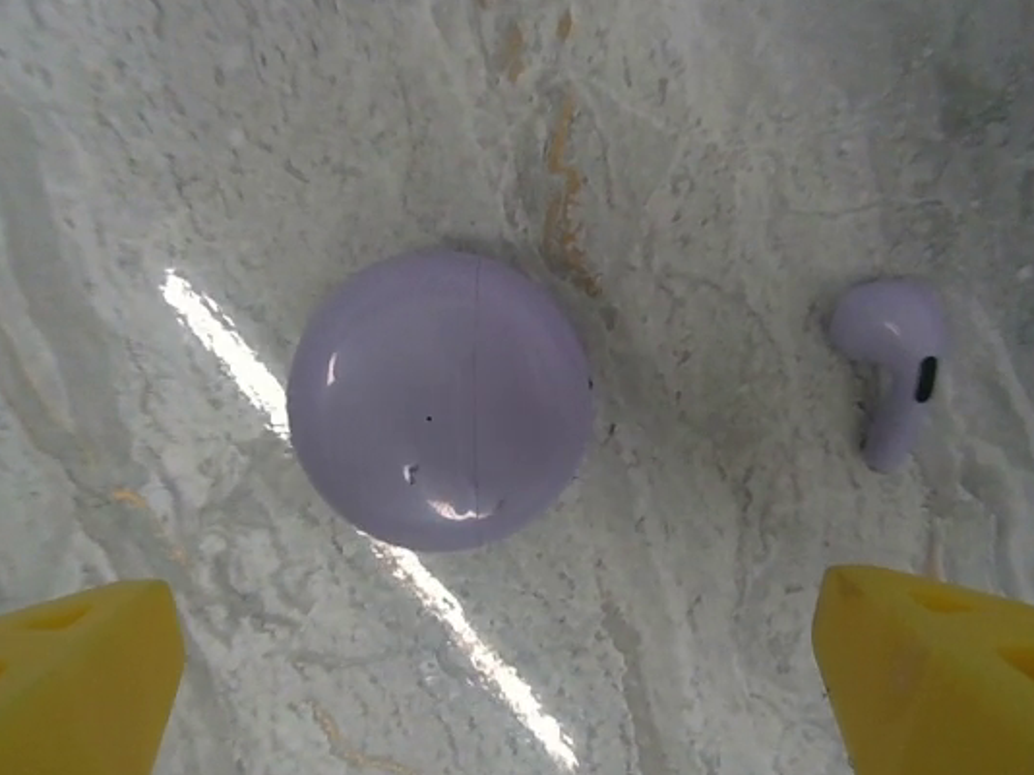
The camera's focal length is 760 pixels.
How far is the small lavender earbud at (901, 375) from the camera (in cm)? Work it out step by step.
Real span ≈ 2.5 cm
Opposite edges: (873, 282), (917, 429)
Apparent span = √((917 - 873)² + (429 - 282)²) = 153 px
Distance = focal length × real span / apparent span = 760 × 2.5 / 153 = 12.4 cm
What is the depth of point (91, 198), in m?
0.135
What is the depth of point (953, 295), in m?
0.128
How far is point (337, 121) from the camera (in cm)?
13.1
